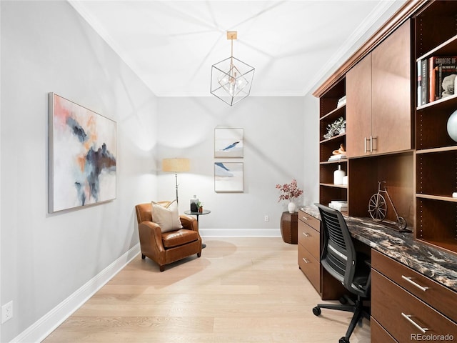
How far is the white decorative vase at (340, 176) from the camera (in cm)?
265.0
